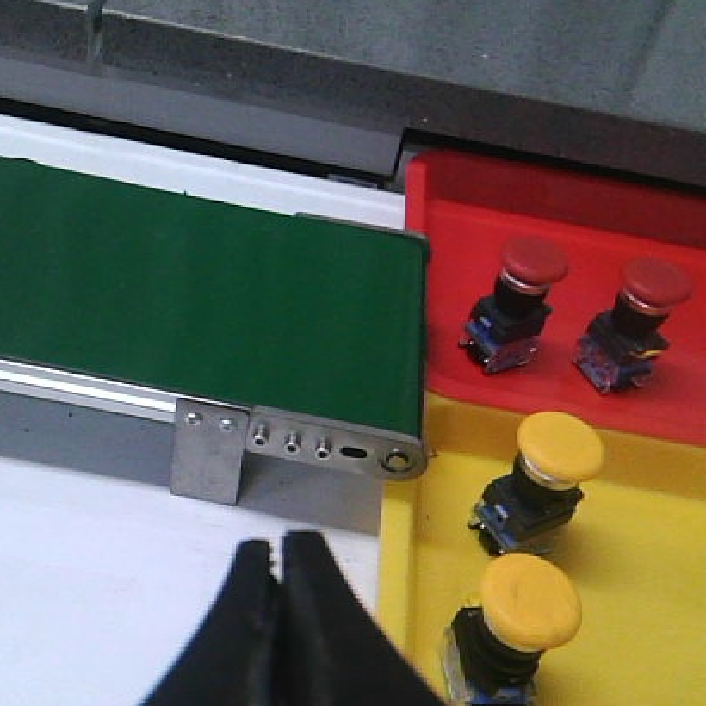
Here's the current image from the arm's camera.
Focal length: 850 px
Q: Is the horizontal gap from the yellow button at (x=529, y=601) to the right edge bigger than half the image width?
A: no
Q: Suppose the picture is shown in a mirror. Does the yellow button at (x=529, y=601) then appear on the left?
A: yes
Q: If they were matching objects, which would take up more pixels in this wrist-camera shot, the yellow button at (x=529, y=601) or the red button at (x=532, y=260)?
A: the yellow button
Q: If a marble started at the red button at (x=532, y=260) and rolled straight toward the left edge of the photo, would it cross the photo's centre line?
A: yes
